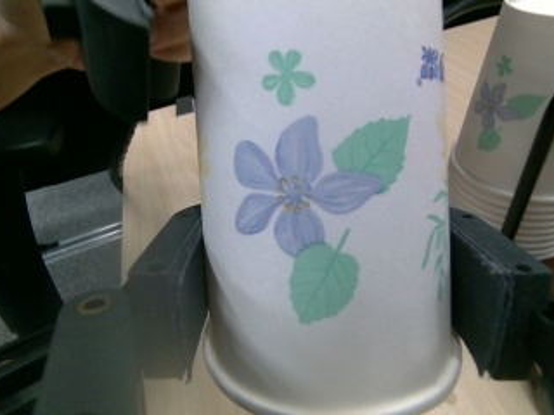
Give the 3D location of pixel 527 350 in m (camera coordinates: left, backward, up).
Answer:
(-0.042, -0.062, -0.024)

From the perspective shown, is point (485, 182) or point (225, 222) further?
point (485, 182)

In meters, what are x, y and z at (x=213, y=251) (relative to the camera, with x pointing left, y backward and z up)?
(0.011, -0.069, -0.008)

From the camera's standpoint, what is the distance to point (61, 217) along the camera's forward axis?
4.440 feet

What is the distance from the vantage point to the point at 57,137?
12.68 inches

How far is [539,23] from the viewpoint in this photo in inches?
5.48

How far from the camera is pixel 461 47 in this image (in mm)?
456

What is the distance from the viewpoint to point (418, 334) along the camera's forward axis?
62mm

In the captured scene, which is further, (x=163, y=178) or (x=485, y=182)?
(x=163, y=178)

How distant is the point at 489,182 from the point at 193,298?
168mm

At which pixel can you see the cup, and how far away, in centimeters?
[321,189], 5.7 centimeters

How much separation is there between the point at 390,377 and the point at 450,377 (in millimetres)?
16

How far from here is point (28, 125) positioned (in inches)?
12.85

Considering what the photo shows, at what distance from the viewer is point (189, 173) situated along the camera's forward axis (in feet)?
1.11

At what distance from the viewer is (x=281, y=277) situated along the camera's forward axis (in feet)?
0.20

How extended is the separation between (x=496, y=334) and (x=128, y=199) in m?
0.31

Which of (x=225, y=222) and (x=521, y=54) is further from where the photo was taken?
(x=521, y=54)

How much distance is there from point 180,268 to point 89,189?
1.55 m
